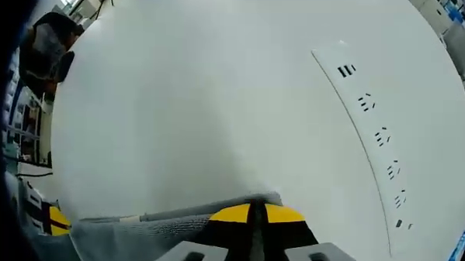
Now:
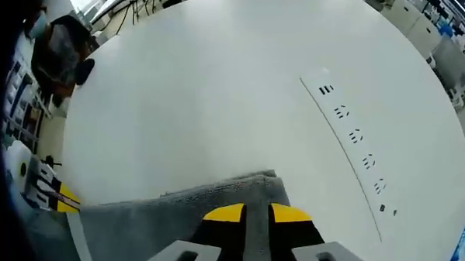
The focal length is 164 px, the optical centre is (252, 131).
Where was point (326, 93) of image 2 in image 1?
[347, 75]
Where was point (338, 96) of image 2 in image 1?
[361, 81]
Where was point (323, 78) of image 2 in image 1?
[340, 56]
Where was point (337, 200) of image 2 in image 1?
[351, 218]
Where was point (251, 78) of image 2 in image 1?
[246, 52]
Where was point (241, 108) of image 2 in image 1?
[231, 94]
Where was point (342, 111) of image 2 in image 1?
[367, 101]
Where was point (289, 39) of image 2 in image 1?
[298, 5]
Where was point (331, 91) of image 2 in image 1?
[353, 73]
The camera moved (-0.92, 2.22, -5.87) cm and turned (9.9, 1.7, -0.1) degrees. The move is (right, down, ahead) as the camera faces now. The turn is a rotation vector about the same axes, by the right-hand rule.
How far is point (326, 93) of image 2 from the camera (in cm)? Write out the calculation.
In image 1: (347, 75)
Lens distortion: too large to triangulate
Depth by eye ≈ 22.4 cm
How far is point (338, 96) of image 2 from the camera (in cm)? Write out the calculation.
In image 1: (361, 81)
Lens distortion: too large to triangulate
Depth by eye ≈ 22.2 cm
